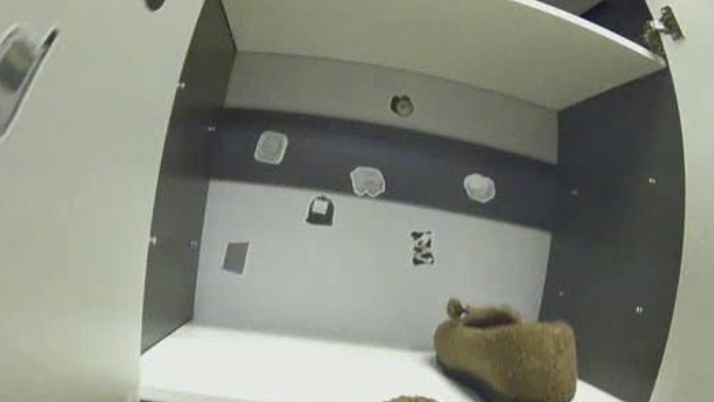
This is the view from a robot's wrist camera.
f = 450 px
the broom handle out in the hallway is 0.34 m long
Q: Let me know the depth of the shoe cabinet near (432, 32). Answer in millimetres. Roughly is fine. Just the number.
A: 510
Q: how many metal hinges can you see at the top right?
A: one
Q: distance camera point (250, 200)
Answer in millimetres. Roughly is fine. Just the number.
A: 573
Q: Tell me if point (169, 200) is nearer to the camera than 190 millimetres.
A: no
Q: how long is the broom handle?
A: 0.34 m
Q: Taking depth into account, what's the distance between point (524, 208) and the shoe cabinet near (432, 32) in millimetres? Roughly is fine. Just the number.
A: 311
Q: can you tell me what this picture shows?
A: a tilted wrist-camera view into an open white and dark grey compartment, with small stickers or cutouts on the back panel and a fuzzy brown item at the bottom right.
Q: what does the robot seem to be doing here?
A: putting away or picking up something in a cabinet
